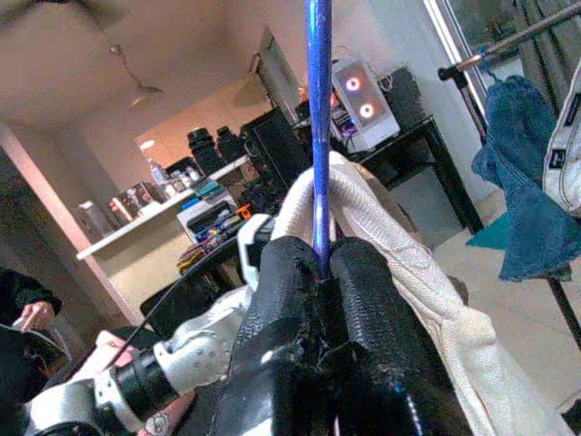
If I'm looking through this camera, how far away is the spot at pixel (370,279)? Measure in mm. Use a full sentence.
Along the camera's viewing axis, the spot at pixel (370,279) is 73 mm out.
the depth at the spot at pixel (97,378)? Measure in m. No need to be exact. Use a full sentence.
Measured from the camera, the spot at pixel (97,378) is 0.33 m away.
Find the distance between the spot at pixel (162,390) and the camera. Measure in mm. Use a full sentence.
The distance from the camera to the spot at pixel (162,390) is 323 mm.
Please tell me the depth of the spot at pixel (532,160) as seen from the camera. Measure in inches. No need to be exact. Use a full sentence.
From the lens, the spot at pixel (532,160) is about 26 in away.
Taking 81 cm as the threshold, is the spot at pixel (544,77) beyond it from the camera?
Yes.
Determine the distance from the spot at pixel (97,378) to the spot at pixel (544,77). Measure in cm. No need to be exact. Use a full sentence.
As the crow flies, the spot at pixel (97,378) to the spot at pixel (544,77) is 137 cm.
